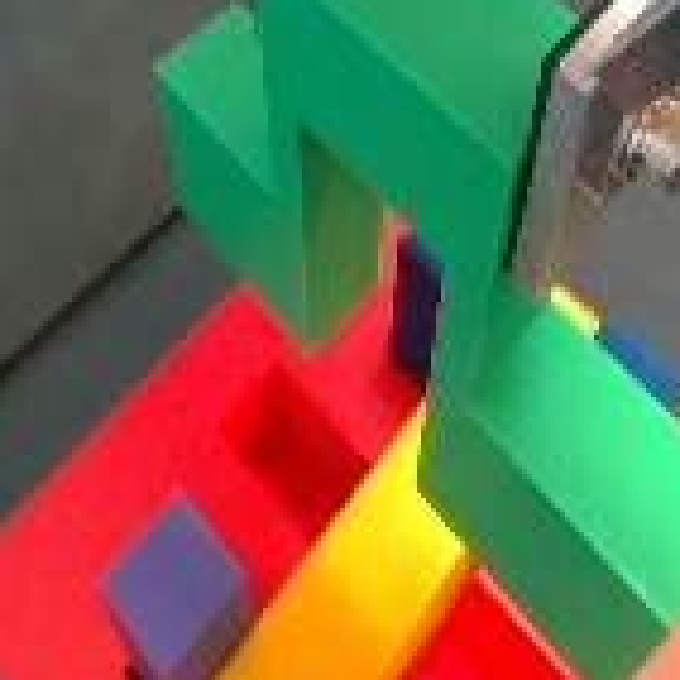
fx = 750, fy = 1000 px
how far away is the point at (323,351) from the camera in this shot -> About 0.318 m
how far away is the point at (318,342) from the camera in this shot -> About 0.221 m
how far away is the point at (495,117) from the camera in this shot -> About 0.123 m
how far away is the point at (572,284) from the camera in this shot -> About 0.406 m
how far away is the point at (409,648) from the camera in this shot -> About 0.255 m
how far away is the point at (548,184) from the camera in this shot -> About 0.115 m
